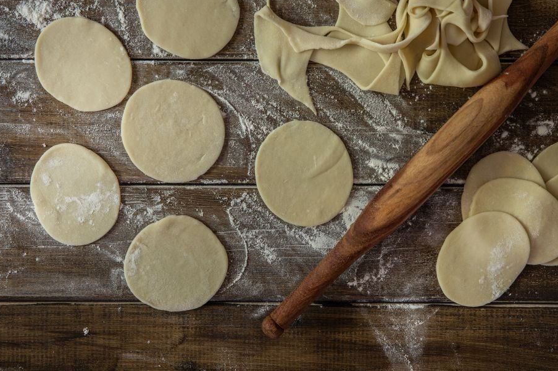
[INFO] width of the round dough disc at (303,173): 8 cm.
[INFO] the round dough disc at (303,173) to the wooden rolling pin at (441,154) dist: 12 cm.
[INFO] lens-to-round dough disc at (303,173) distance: 51 cm.
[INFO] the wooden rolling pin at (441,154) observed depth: 47 cm.
